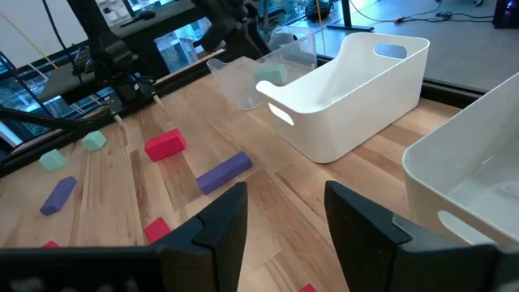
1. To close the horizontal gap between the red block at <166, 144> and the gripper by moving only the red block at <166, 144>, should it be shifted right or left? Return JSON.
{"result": "right"}
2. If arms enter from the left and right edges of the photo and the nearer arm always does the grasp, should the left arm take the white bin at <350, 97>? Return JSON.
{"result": "no"}
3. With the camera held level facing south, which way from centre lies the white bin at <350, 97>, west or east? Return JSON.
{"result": "west"}
